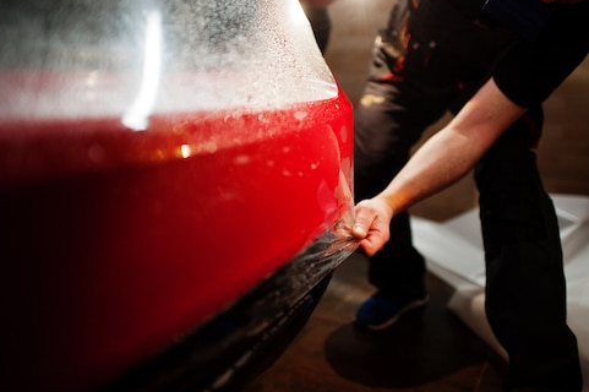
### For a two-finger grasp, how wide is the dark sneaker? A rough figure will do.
0.1 m

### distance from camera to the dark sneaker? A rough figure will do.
1.5 m

